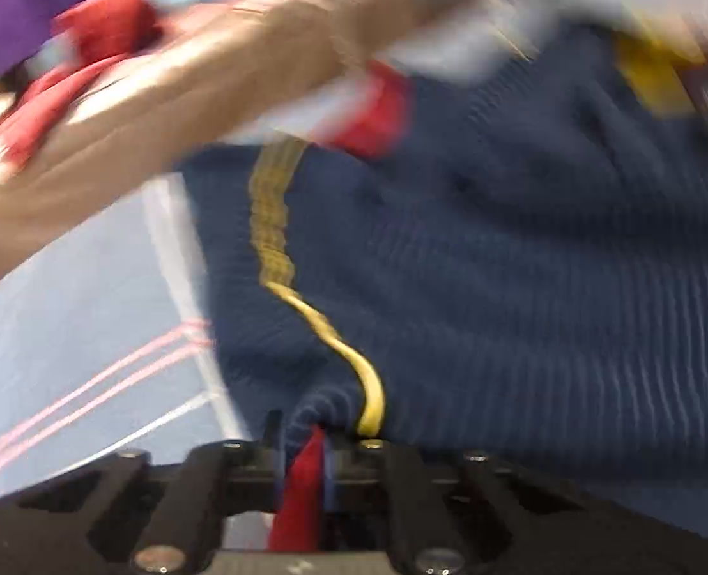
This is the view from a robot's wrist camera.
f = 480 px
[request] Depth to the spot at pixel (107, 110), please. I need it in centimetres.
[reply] 83.2 cm.
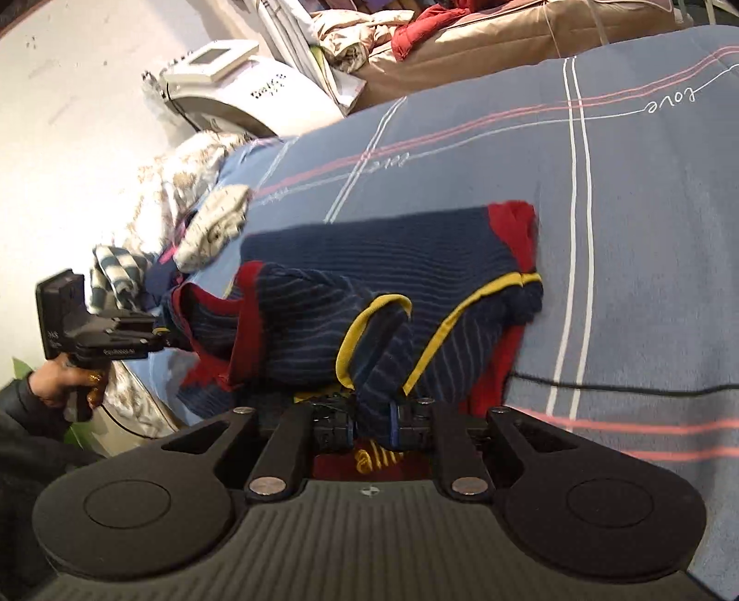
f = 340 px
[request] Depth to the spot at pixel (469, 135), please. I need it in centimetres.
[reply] 35.3 cm.
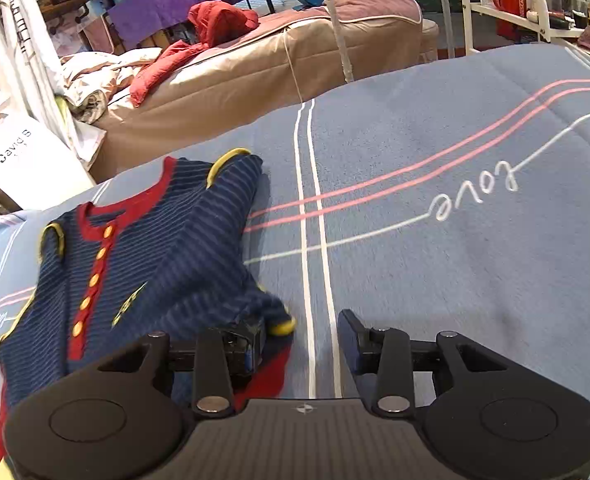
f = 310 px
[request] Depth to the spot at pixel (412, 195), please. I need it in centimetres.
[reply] 21.1 cm.
